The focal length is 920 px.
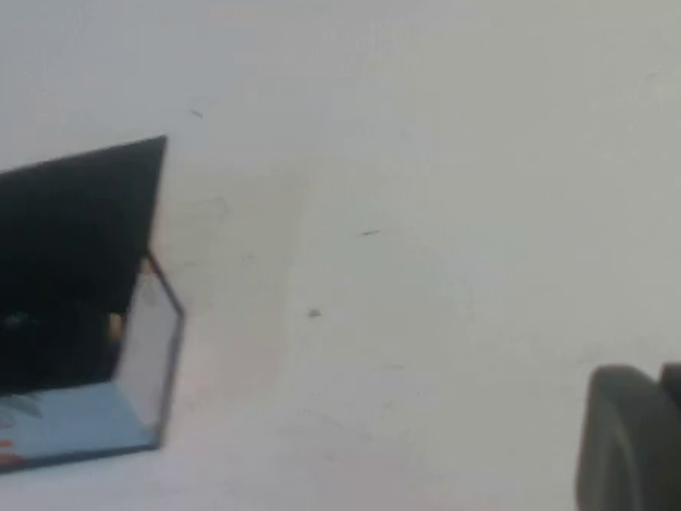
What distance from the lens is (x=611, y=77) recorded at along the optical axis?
1.369 feet

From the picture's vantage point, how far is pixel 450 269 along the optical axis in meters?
0.350

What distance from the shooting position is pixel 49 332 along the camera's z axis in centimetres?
32.5

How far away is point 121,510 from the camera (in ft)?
1.009

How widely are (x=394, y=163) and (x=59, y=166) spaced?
0.146 meters

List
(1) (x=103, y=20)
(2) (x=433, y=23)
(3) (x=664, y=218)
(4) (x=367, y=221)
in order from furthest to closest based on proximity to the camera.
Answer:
(1) (x=103, y=20) > (2) (x=433, y=23) > (4) (x=367, y=221) > (3) (x=664, y=218)

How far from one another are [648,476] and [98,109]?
1.548 ft

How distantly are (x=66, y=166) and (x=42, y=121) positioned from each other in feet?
0.465

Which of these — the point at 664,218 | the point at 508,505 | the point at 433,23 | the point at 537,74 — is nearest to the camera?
the point at 508,505

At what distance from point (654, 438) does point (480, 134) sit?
12.86 inches

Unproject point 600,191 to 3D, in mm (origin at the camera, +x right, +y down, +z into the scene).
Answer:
(100, -25, 362)

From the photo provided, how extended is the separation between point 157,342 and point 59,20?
37.1cm

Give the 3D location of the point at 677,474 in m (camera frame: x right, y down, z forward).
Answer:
(0.029, 0.019, 0.083)

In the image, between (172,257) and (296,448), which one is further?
(172,257)

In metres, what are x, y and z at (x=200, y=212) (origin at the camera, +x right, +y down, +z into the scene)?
(-0.064, -0.020, 0.418)

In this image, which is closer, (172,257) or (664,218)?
(664,218)

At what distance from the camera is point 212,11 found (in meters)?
0.576

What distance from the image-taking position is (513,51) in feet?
1.489

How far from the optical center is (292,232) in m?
0.390

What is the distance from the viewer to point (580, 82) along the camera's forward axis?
1.377ft

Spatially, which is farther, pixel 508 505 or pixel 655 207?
pixel 655 207

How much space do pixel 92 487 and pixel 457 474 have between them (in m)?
0.128

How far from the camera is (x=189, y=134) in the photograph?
1.547 feet
